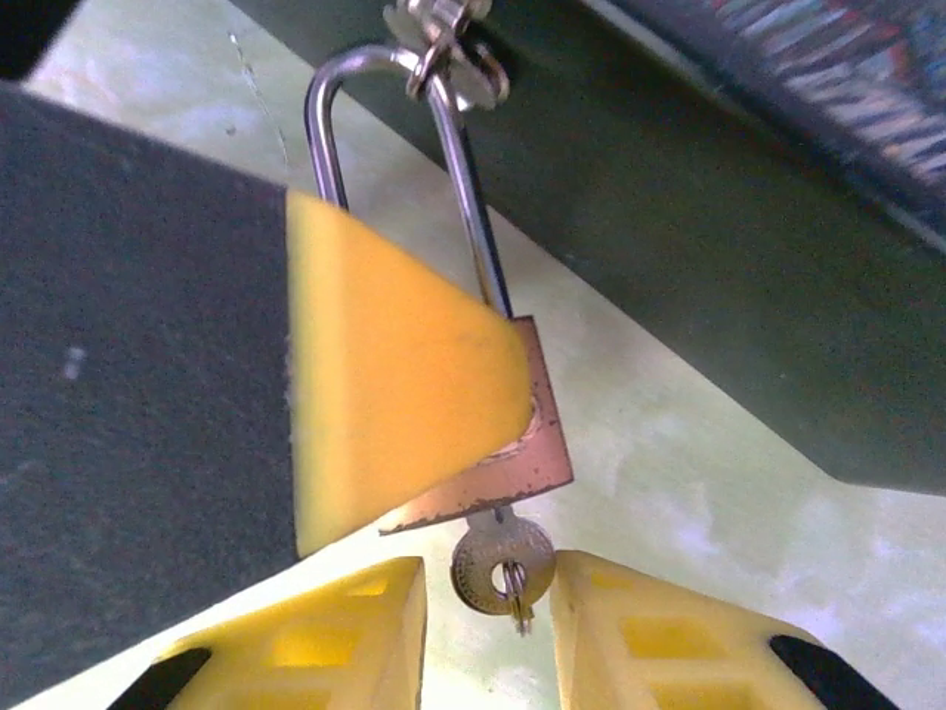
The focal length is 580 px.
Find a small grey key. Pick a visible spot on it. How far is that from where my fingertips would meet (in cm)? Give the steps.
Where the fingertips would meet: at (488, 581), depth ≈ 9.3 cm
Small grey key: at (501, 562), depth ≈ 8.7 cm
Forward = object depth - fingertip depth = 8.7 - 9.3 = -0.6 cm
Right of the fingertips ≈ 0.2 cm
Down from the fingertips ≈ -0.5 cm
Distance = √(forward² + right² + down²) = √((-0.6)² + 0.2² + (-0.5)²) = 0.8 cm
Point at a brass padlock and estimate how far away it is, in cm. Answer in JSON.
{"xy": [535, 435], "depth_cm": 8.3}
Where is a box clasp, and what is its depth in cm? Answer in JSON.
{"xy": [445, 36], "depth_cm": 7.4}
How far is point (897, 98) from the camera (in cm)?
5.6
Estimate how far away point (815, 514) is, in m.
0.13
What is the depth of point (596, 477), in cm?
13.5
